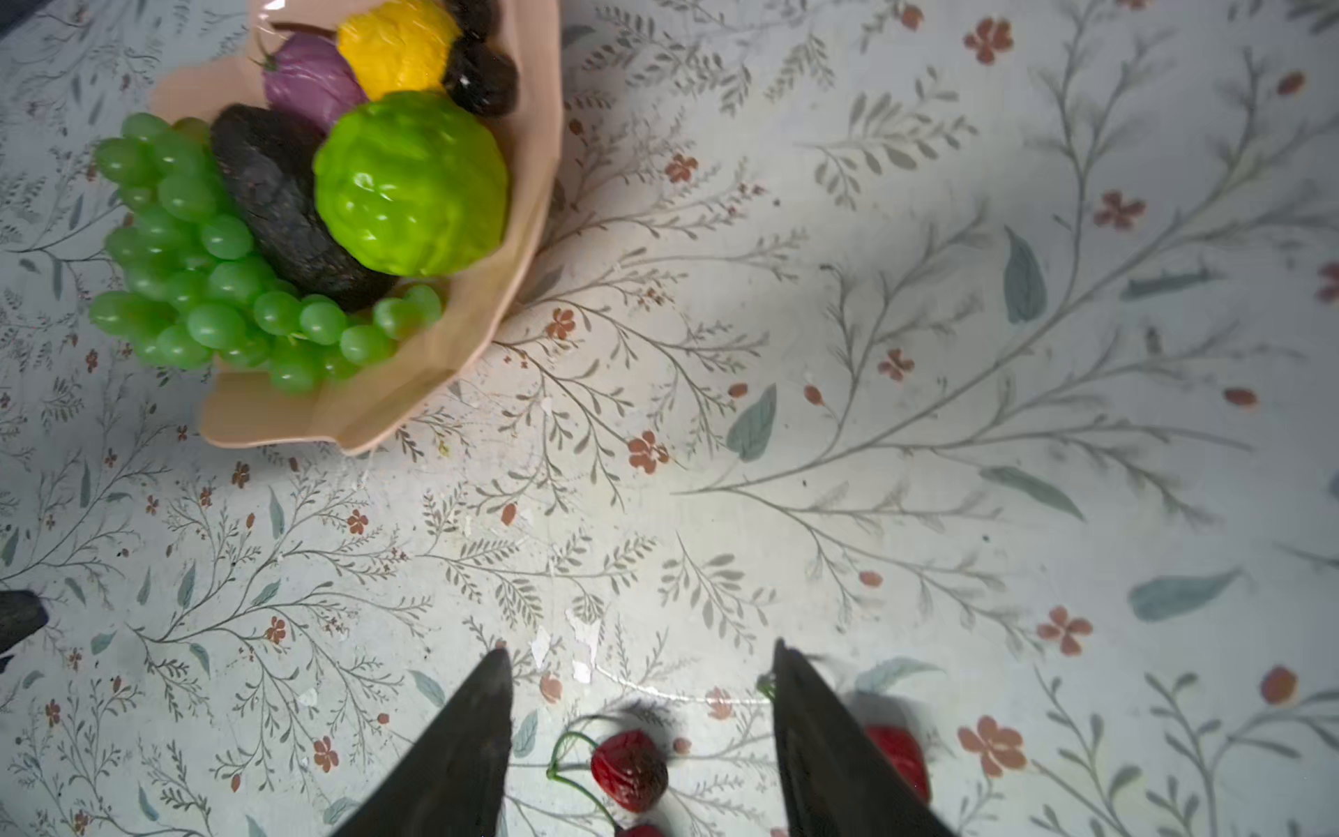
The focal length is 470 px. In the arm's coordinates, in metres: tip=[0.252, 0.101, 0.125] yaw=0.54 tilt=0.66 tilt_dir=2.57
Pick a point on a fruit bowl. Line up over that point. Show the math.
Fruit bowl: pixel (356, 411)
Where the gripper would land: (727, 563)
Error right in the picture ≈ -0.162 m
Error up in the picture ≈ 0.064 m
Picture right, in the arm's axes = (cos(yaw), sin(yaw)) = (cos(0.54), sin(0.54)) = (0.858, 0.514)
Picture up, in the arm's axes = (-sin(yaw), cos(yaw)) = (-0.514, 0.858)
Move = error right × picture right + error up × picture up = -0.162 × (0.858, 0.514) + 0.064 × (-0.514, 0.858) = (-0.172, -0.028) m
Target = tip + move = (0.252, 0.101) + (-0.172, -0.028) = (0.080, 0.073) m
Distance to move = √((-0.172)² + (-0.028)²) = 0.174 m
Already lined up (within 0.02 m)? 0.174 ≥ 0.02, so no
